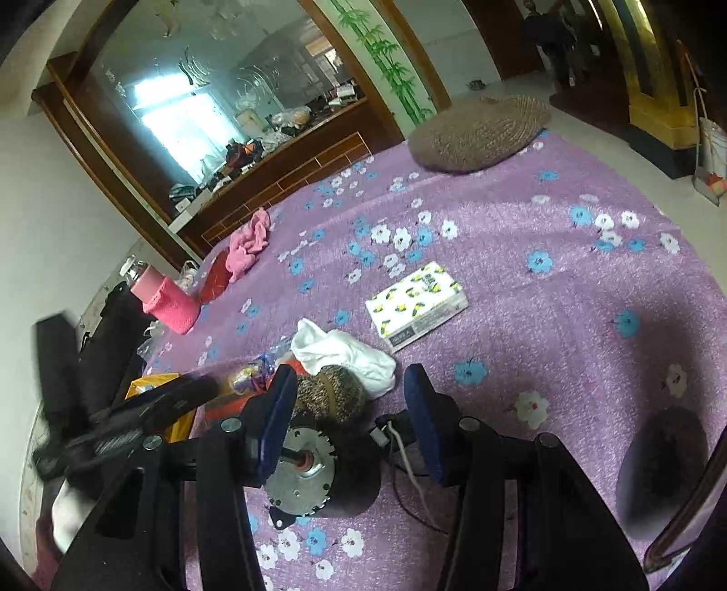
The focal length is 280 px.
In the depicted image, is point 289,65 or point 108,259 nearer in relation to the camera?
point 289,65

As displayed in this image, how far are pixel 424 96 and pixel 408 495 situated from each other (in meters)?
1.28

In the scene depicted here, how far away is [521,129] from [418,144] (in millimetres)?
165

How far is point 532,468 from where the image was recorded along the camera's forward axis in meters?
0.06

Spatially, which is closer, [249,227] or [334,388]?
[334,388]

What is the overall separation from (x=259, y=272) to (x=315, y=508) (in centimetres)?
38.4

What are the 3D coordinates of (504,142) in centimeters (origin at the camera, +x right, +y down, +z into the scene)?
(20.6, -20.8, 28.8)

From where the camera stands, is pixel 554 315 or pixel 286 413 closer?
pixel 286 413

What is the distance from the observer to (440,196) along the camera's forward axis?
0.33 metres

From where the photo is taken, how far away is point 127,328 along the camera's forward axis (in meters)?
1.09

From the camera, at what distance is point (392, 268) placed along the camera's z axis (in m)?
0.28

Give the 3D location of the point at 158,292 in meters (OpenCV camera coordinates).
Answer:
(-0.347, -0.013, 0.429)

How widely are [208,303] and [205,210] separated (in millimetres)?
928

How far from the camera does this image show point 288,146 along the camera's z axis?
0.96 m

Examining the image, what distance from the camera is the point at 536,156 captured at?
269 mm

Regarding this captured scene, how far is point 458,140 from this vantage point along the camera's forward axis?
0.31 m

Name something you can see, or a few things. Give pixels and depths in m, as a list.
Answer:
- purple bedspread [568, 291]: 0.159 m

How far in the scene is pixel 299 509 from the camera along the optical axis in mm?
116
